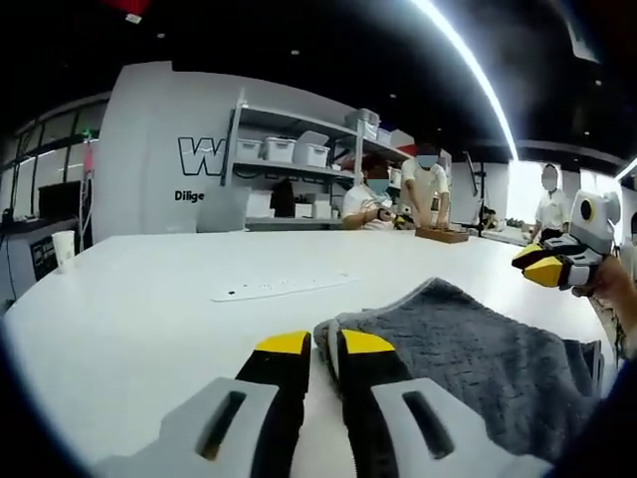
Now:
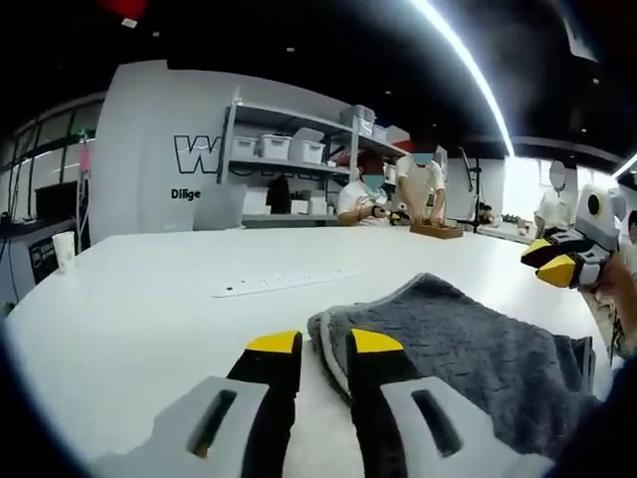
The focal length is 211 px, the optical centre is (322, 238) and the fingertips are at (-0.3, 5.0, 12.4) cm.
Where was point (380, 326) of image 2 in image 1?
[390, 333]
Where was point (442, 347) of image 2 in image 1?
[455, 355]
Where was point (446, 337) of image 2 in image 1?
[458, 344]
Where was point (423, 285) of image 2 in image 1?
[433, 290]
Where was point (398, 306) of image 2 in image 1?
[408, 312]
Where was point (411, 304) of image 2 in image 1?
[421, 310]
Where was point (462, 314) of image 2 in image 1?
[473, 319]
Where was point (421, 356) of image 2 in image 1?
[433, 365]
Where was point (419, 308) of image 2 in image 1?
[429, 314]
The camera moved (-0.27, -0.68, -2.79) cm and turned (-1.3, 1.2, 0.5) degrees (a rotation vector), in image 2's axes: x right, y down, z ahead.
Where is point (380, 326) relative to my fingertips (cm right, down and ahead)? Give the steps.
Match in image 1: (390, 333)
Lens distortion: too large to triangulate
Depth by eye ≈ 21.3 cm
Right of the camera ≈ 6.5 cm
Down from the camera ≈ 9.7 cm
Offset = (right, down, depth) - fingertips = (6.5, 9.7, 21.3) - (-0.3, 5.0, 12.4) = (6.8, 4.7, 8.9) cm
Between the fingers? no
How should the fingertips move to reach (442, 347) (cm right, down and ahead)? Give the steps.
Match in image 1: (455, 355)
Lens distortion: too large to triangulate
Depth by eye ≈ 16.8 cm
Right of the camera ≈ 12.2 cm
Down from the camera ≈ 11.1 cm
Offset = (right, down, depth) - fingertips = (12.2, 11.1, 16.8) - (-0.3, 5.0, 12.4) = (12.5, 6.1, 4.4) cm
Between the fingers? no
